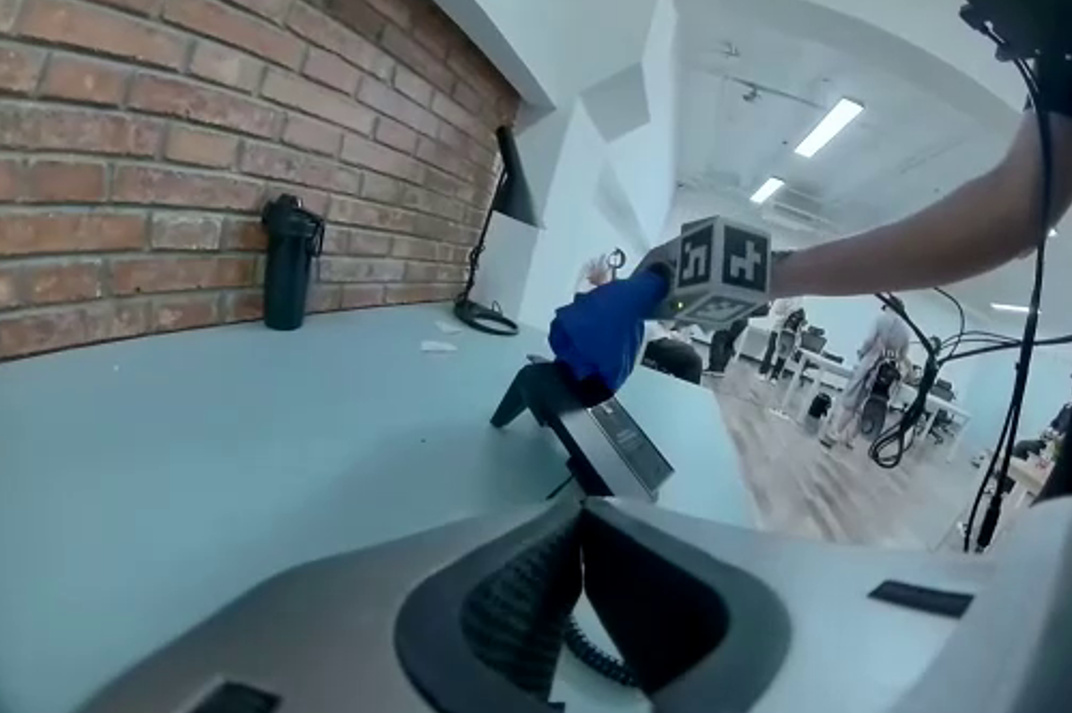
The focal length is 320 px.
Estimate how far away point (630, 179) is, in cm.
217.4
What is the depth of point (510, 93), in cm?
84.9
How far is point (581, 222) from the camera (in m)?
1.244
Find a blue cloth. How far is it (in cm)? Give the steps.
Position in the image: (598, 331)
Edge pixels: (578, 376), (620, 282)
Size in the image = √((620 − 578)² + (376 − 282)²) = 103 px
Actual size ≈ 12.3 cm
Depth = focal length × actual size ÷ size in the image = 320 × 12.3 ÷ 103 = 38.2 cm
